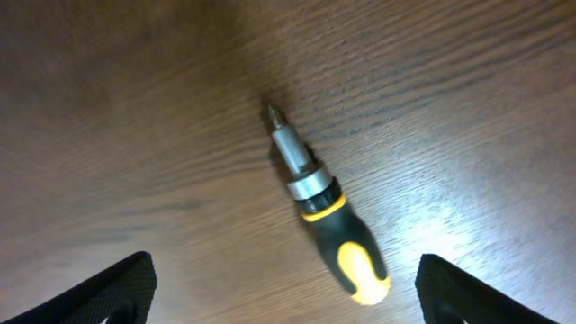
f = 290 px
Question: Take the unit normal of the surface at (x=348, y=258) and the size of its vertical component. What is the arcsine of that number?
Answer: 87 deg

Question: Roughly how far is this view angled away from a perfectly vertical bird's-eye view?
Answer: 18 deg

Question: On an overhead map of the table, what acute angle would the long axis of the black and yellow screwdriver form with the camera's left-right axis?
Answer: 58 deg

